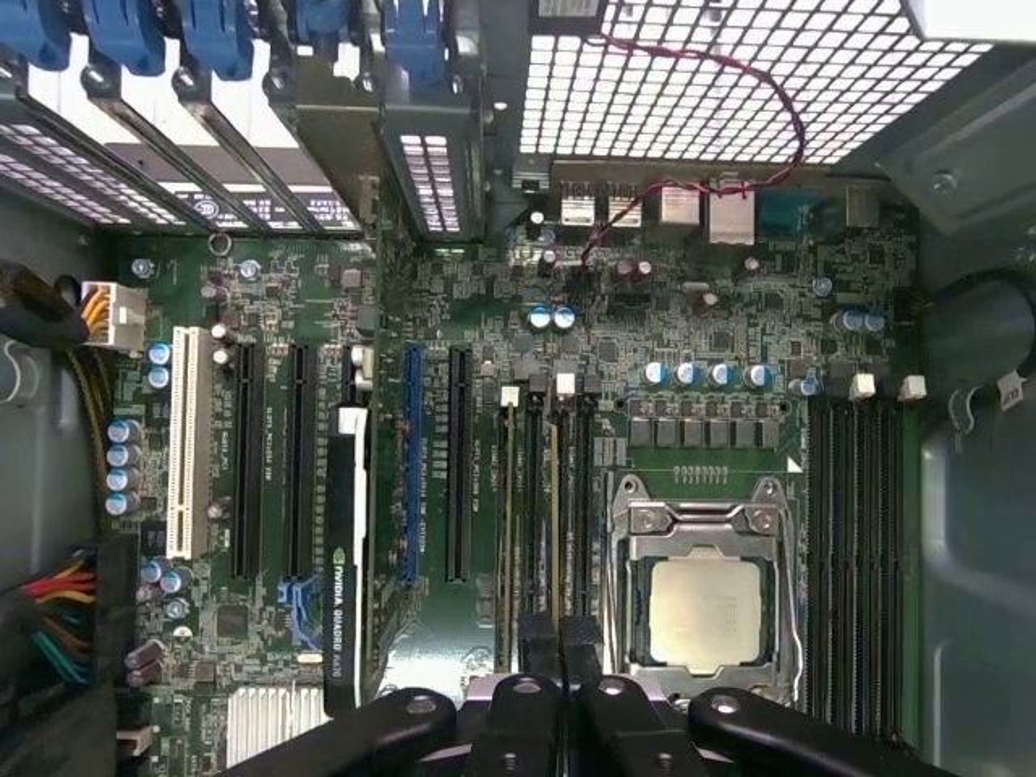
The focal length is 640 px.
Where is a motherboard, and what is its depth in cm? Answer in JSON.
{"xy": [397, 449], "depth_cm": 21.3}
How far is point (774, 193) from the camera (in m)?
0.243
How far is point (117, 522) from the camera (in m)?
0.242
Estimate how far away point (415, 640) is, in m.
0.249
